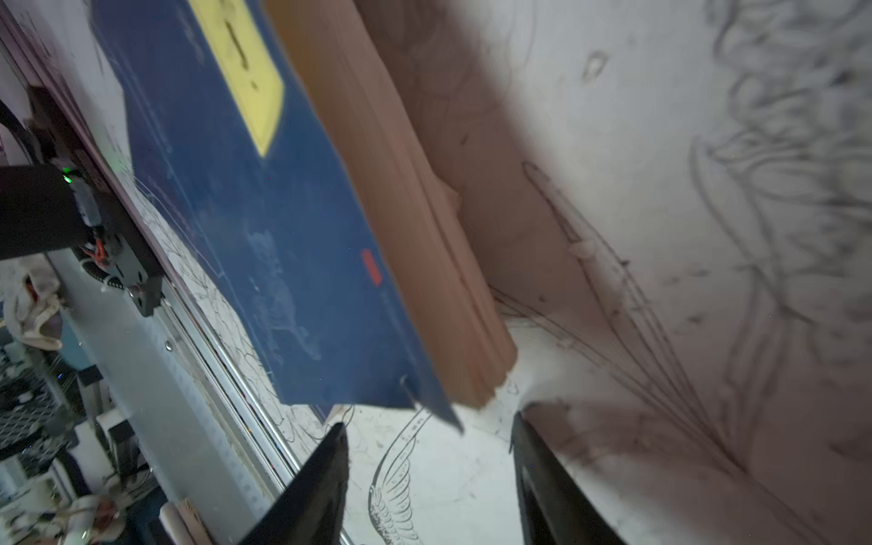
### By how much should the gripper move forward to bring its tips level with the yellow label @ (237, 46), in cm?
2.8 cm

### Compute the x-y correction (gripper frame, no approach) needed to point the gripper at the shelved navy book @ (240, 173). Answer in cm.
left 5.7 cm and up 6.8 cm

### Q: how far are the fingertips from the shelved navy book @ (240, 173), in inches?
3.8 in

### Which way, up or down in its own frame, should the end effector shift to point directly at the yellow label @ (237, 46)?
up

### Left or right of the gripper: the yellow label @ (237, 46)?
left

